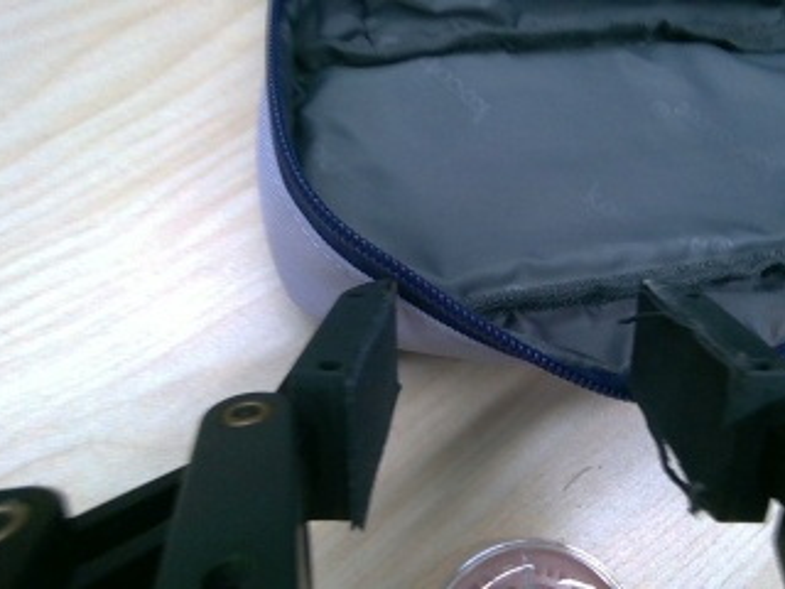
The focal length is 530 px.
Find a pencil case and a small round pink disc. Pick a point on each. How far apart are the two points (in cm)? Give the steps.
Pencil case: pixel (531, 153), depth ≈ 16.8 cm
Small round pink disc: pixel (523, 563), depth ≈ 12.1 cm
Gap across the image ≈ 10.6 cm
Depth gap = 16.8 - 12.1 = 4.7 cm
Distance = √(gap across the image² + depth gap²) = √(10.6² + 4.7²) = 11.6 cm
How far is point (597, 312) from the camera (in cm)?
14.5
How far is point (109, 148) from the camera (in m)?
0.154
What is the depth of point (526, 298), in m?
0.144
